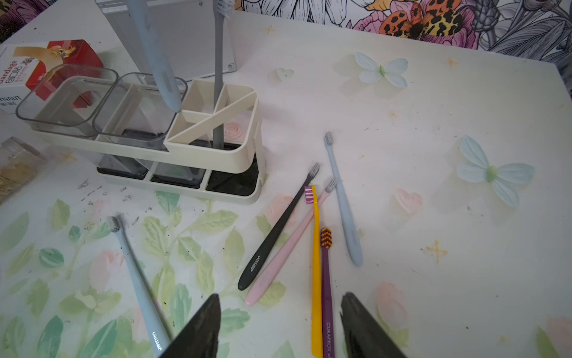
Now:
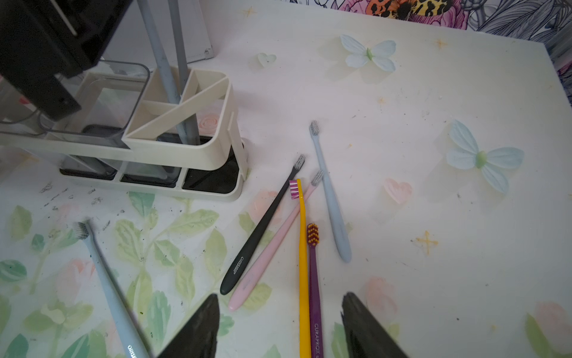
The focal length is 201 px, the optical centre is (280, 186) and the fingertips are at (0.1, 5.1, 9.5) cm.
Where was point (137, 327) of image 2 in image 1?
[160, 315]
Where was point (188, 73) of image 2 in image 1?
[221, 87]
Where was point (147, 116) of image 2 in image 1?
[183, 123]
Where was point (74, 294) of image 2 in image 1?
[105, 282]
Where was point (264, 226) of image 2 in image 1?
[279, 228]
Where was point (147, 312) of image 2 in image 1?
[170, 303]
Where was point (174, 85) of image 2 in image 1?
[205, 96]
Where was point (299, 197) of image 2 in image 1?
[313, 202]
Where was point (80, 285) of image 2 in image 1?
[111, 274]
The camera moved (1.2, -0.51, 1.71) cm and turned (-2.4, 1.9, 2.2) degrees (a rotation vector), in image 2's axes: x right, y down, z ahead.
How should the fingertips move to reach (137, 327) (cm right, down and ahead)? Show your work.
Same point in image 1: (160, 315)
Lens distortion: small
Corrected for the turn = (160, 315) rotated by (2.4, -1.9, -2.2) degrees = (159, 310)
Disparity in x = 159 - 137 = 22 px
Pixels from centre = 159 - 280 = -121 px
Depth = (focal length * move right - pixels from centre * move ahead) / disparity = (201 * 1.2 - (-121) * 1.71) / 22 = (241.2 - (-206.91)) / 22 = 448.11 / 22 = 20.4 cm
Right of the camera ~ -14.6 cm
Down from the camera ~ 13.3 cm
From the fingertips = (right, down, depth) - fingertips = (-14.6, 13.3, 20.4) - (0.1, 5.1, 9.5) = (-14.7, 8.2, 10.9) cm
Between the fingers? no
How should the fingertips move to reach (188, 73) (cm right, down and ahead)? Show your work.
Same point in image 1: (221, 87)
Lens distortion: small
Corrected for the turn = (221, 87) rotated by (2.4, -1.9, -2.2) degrees = (208, 78)
Disparity in x = 208 - 188 = 20 px
Pixels from centre = 208 - 280 = -72 px
Depth = (focal length * move right - pixels from centre * move ahead) / disparity = (201 * 1.2 - (-72) * 1.71) / 20 = (241.2 - (-123.12)) / 20 = 364.32 / 20 = 18.2 cm
Right of the camera ~ -8.4 cm
Down from the camera ~ -9.6 cm
From the fingertips = (right, down, depth) - fingertips = (-8.4, -9.6, 18.2) - (0.1, 5.1, 9.5) = (-8.5, -14.7, 8.7) cm
Between the fingers? no
